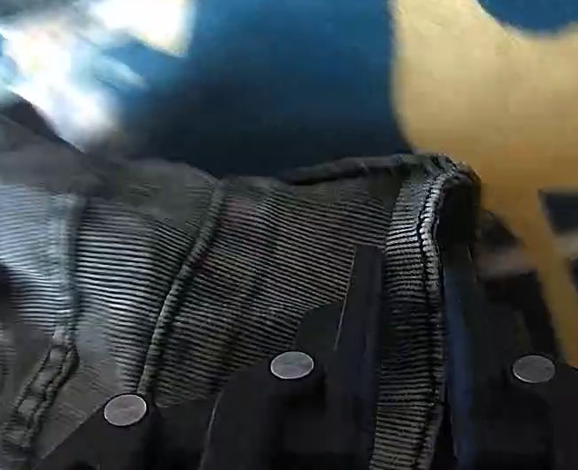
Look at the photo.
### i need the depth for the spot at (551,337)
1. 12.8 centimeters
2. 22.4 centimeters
1

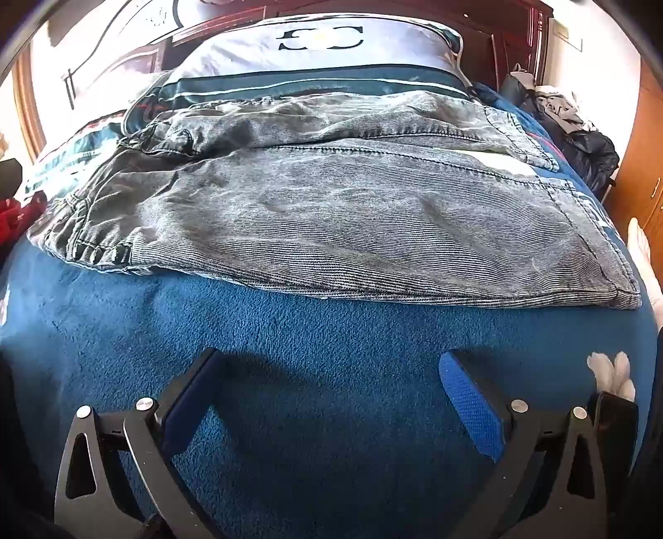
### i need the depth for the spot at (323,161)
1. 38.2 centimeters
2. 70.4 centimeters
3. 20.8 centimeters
3

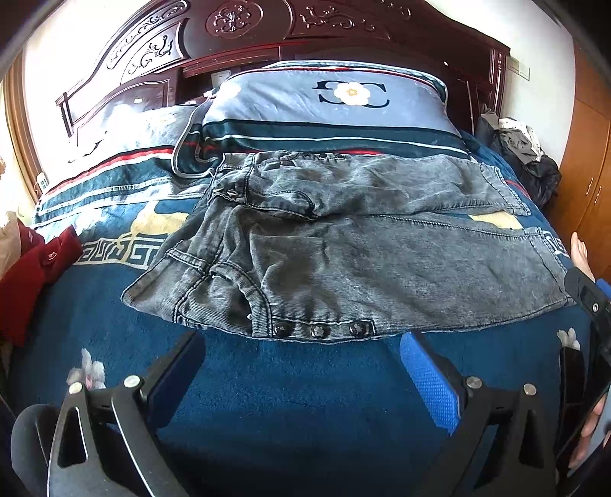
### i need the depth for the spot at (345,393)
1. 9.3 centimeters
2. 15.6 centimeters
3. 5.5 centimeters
2

